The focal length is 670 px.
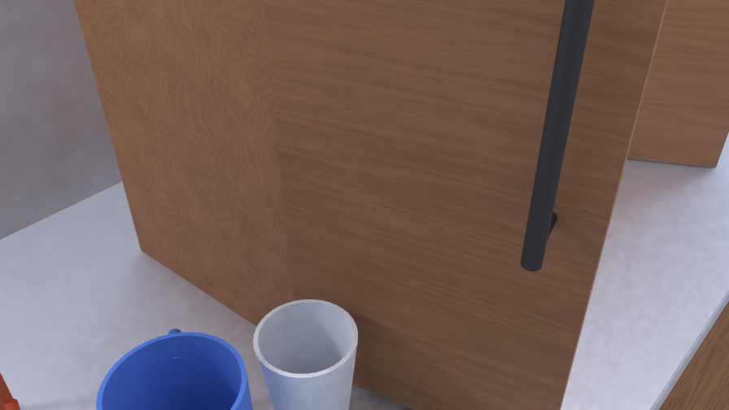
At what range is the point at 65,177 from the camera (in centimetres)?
83.5

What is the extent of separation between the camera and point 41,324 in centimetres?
58.4

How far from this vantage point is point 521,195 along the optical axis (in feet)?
1.167

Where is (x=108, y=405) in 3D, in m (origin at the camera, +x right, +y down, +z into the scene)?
(-0.150, 0.118, 0.390)

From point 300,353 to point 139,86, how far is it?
0.781ft

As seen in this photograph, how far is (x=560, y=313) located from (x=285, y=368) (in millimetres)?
203

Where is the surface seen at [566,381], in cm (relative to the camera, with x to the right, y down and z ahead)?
(12.6, 11.0, 41.4)

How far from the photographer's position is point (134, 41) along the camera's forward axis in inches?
19.18

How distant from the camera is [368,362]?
49.9 cm

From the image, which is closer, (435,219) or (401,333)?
(435,219)

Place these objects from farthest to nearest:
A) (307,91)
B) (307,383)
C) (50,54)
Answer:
1. (50,54)
2. (307,383)
3. (307,91)

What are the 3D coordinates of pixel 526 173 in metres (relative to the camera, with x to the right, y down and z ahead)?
(0.085, -0.016, 0.347)

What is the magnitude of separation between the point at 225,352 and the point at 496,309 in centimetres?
17.0

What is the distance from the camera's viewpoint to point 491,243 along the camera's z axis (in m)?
0.383

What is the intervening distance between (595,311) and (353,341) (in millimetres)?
264

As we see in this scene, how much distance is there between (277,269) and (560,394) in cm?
22.3

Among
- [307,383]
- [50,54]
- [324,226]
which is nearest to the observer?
[307,383]

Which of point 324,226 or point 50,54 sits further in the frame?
point 50,54

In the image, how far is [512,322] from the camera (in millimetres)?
408

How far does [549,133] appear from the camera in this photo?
0.290 m

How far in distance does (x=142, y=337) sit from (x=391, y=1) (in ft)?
1.248

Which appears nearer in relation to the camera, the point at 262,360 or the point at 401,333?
the point at 262,360

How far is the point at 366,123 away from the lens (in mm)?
379
